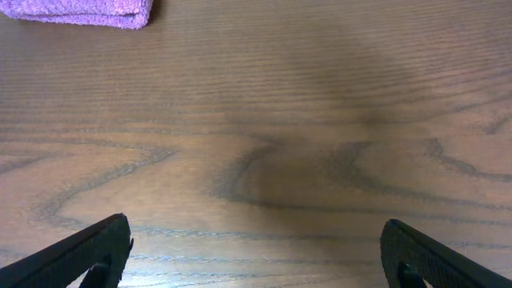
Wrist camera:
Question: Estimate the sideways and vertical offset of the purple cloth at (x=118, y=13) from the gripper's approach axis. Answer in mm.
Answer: 122 mm to the left, 81 mm up

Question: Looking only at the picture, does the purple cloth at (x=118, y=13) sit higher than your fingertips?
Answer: Yes

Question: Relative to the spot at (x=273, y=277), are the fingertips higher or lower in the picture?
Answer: Higher

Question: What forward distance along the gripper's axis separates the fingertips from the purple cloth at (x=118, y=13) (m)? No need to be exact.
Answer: About 0.18 m

